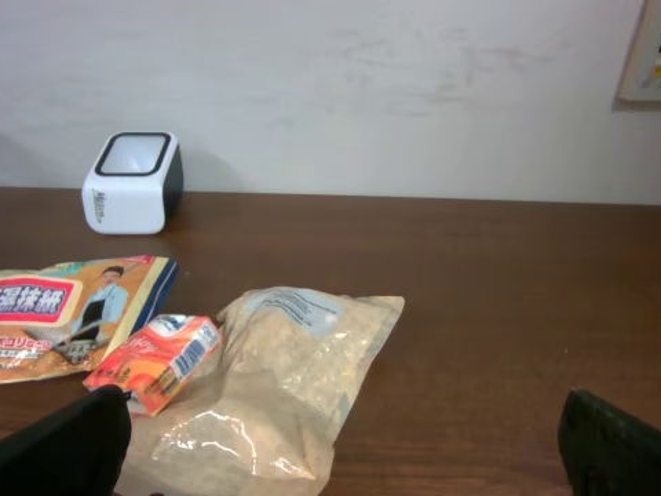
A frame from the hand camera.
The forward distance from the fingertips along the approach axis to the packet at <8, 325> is 0.20 metres.
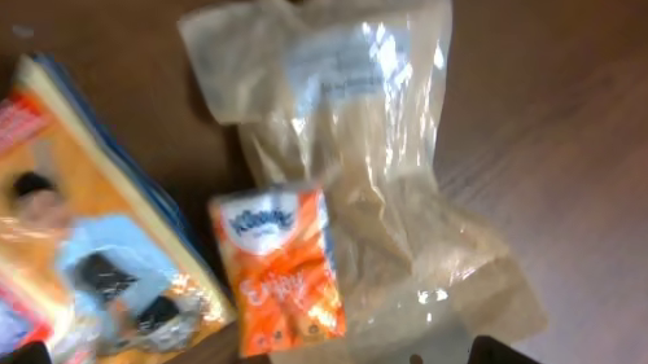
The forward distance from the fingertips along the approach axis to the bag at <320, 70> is 0.14 metres.
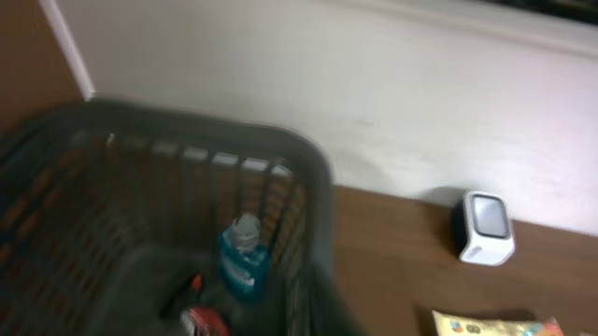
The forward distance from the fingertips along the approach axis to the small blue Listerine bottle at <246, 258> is 0.20 metres.
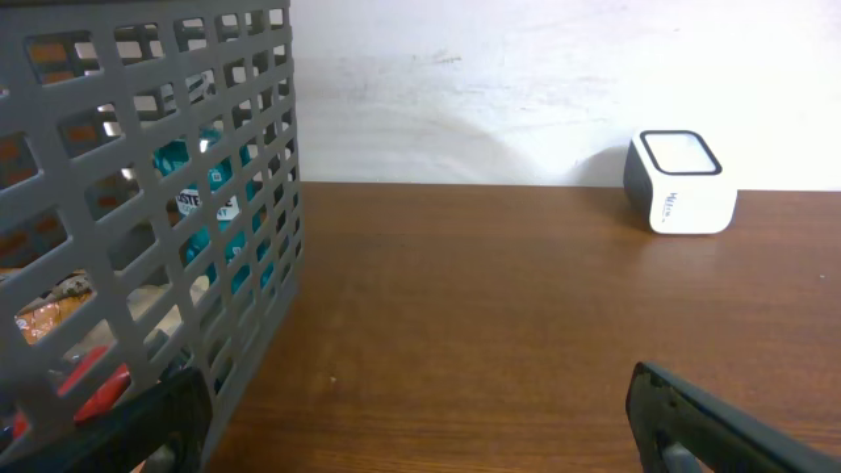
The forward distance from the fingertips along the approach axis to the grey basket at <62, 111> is 0.05 metres.
